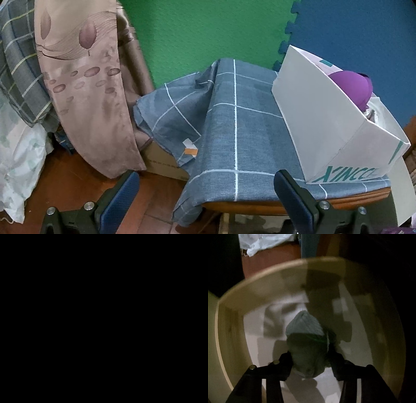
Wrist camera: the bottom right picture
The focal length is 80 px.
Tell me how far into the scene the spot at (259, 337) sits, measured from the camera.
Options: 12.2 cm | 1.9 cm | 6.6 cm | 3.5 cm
12.2 cm
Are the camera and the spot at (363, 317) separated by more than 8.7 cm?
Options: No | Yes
Yes
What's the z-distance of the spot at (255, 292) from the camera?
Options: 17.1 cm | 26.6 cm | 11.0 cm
11.0 cm
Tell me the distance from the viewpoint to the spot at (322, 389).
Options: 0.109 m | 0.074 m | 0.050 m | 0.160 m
0.109 m
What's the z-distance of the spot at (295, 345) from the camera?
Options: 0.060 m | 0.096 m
0.096 m
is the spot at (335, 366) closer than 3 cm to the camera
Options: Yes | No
No
